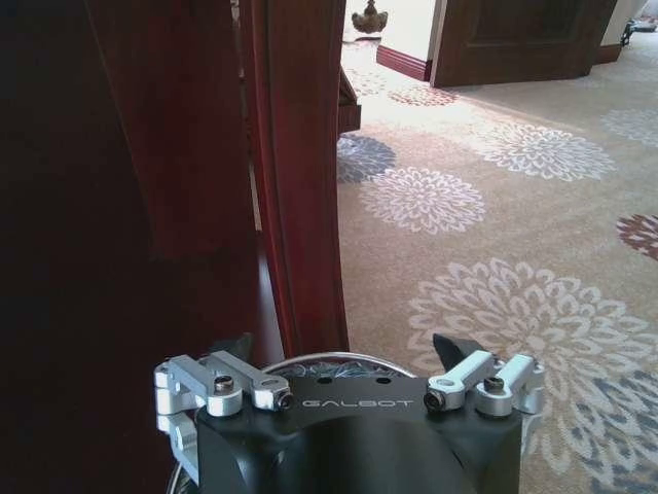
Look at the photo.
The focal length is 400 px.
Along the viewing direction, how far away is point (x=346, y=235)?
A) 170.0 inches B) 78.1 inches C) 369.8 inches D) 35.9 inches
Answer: D)
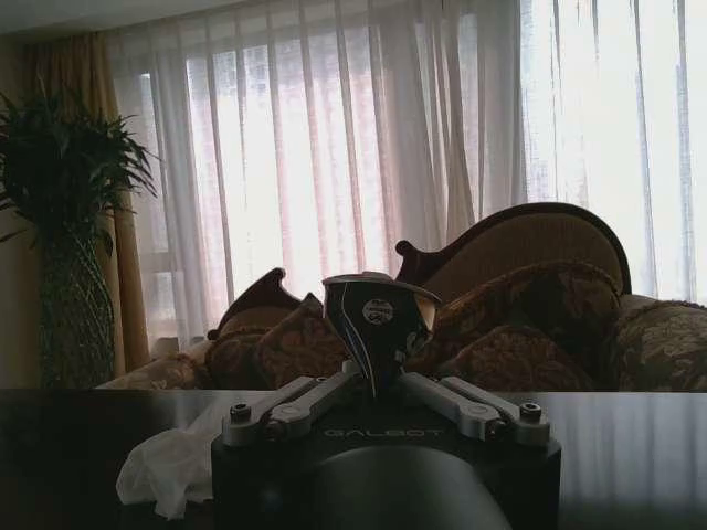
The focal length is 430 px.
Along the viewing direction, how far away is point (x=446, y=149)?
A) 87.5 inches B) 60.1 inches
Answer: A)
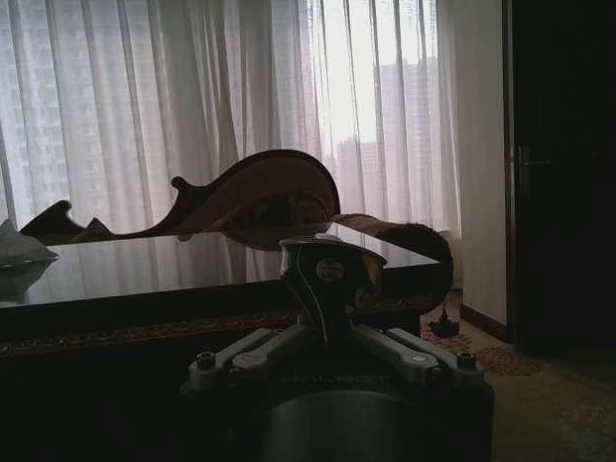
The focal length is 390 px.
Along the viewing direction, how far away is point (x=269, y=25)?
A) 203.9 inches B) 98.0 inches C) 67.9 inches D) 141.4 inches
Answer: B)
